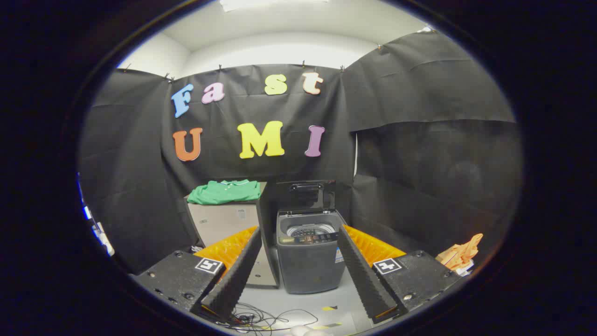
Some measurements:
[request] Let me know the depth of the grey cabinet at (223, 223). Reply in plain English.
[reply] That's 57.0 cm.
[request] Tell me if the green shirt at (225, 191) is nearer to the camera than 100 cm. Reply YES or NO.
[reply] YES
[request] I'm checking: the spot at (404, 101) further than 30 cm from the camera? Reply YES or NO.
[reply] YES
[request] Would the spot at (425, 175) be more than 40 cm from the camera in this shot? Reply YES or NO.
[reply] YES
